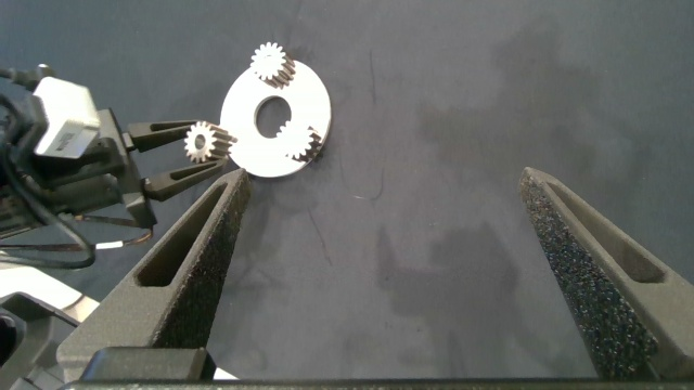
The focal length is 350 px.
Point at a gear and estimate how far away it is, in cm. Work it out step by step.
Pixel: (271, 61)
Endpoints: (260, 79), (285, 53)
Size in pixels = √((285 - 260)² + (79 - 53)²) = 36 px
Real size ≈ 3.8 cm
Distance from the camera = focal length × real size / size in pixels = 350 × 3.8 / 36 = 36.9 cm
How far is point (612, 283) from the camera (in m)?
0.078
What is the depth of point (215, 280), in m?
0.094
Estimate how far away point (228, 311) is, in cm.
40.9
